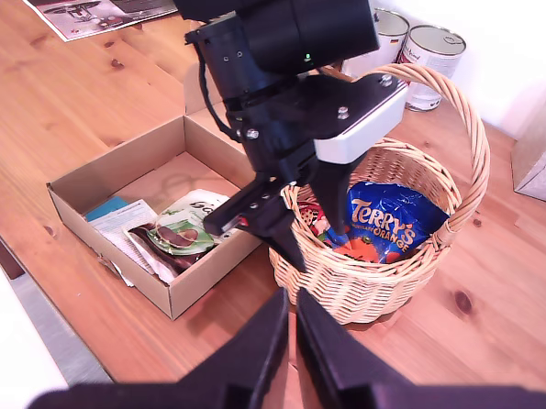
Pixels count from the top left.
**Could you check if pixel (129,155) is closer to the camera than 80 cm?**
yes

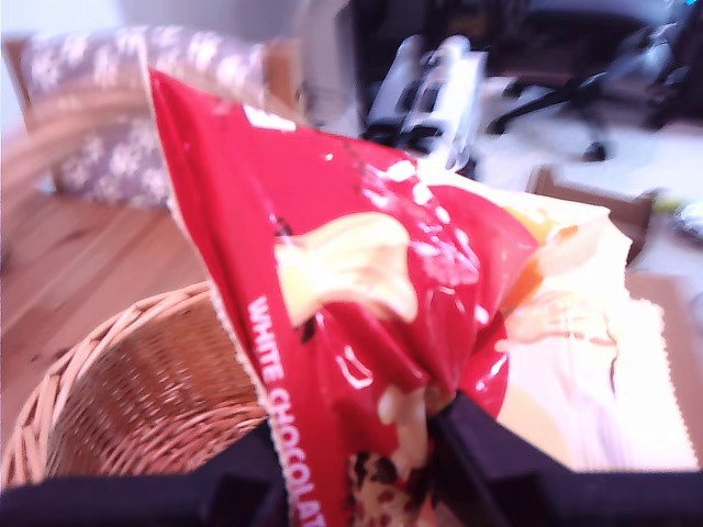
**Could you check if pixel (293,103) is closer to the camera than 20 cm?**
no

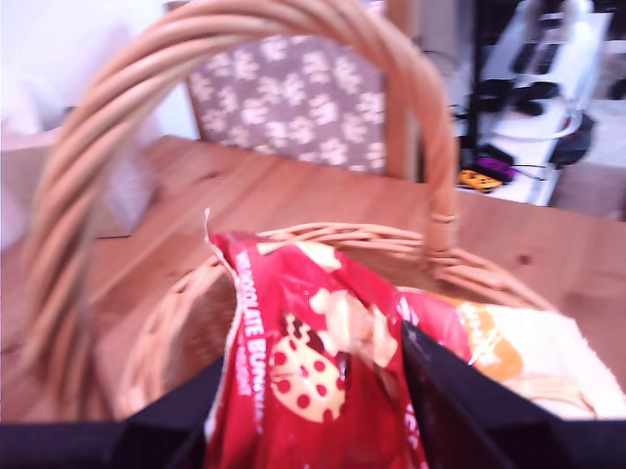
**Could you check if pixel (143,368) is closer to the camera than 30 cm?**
yes

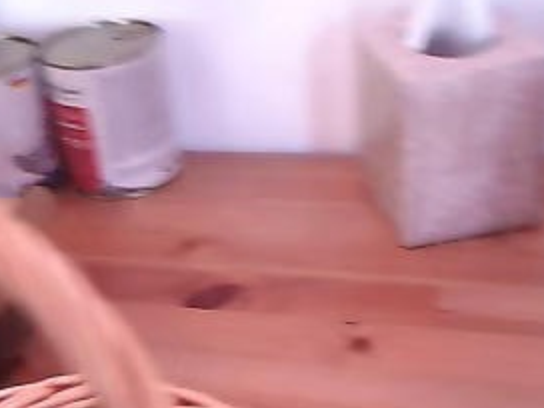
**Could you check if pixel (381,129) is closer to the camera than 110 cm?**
yes

